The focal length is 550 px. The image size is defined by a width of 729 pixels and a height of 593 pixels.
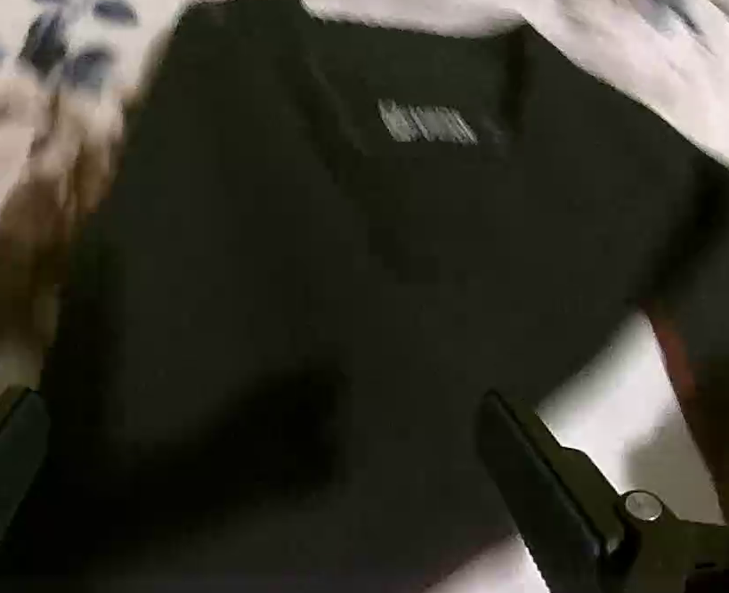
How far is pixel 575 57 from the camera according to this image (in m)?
0.25

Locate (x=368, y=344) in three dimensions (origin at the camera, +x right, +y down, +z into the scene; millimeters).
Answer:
(1, 16, 186)

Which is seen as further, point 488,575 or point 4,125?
point 488,575

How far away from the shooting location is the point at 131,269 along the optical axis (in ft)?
0.55

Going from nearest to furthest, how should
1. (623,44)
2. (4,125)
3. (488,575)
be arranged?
(4,125) < (488,575) < (623,44)

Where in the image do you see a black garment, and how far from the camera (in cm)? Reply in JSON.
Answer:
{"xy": [343, 253], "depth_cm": 18.8}

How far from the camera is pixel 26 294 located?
0.16m

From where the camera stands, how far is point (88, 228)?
0.17 m

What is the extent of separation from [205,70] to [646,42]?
269 millimetres

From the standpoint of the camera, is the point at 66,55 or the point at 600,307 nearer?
the point at 66,55

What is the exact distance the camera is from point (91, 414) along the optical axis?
158 millimetres

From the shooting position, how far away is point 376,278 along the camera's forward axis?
19.1 centimetres

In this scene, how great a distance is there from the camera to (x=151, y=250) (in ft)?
0.56

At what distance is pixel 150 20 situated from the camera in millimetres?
180

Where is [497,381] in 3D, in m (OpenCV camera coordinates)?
(0.052, 0.033, 0.205)

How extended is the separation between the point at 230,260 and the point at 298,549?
0.10 meters

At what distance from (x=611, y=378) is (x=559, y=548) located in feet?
0.56

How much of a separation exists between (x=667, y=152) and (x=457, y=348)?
172 mm
